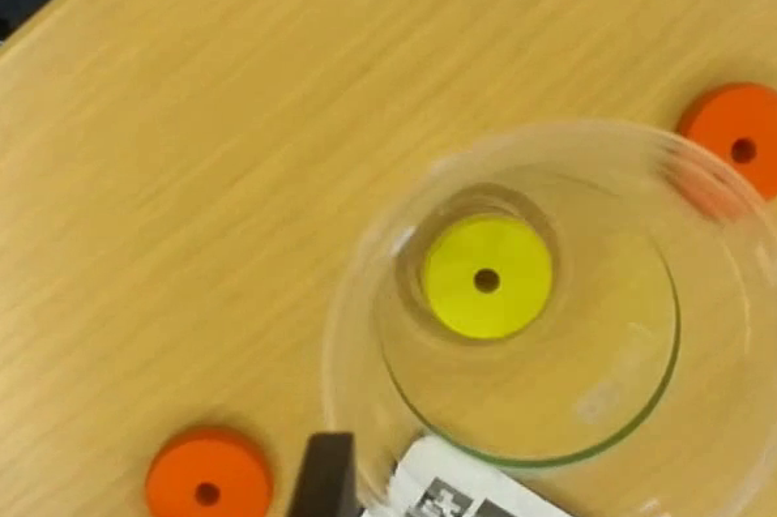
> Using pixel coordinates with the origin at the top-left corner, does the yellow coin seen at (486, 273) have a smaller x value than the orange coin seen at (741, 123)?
yes
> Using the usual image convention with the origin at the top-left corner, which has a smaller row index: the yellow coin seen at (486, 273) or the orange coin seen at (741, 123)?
the orange coin
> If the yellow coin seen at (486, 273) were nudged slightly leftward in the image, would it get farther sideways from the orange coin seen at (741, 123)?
yes
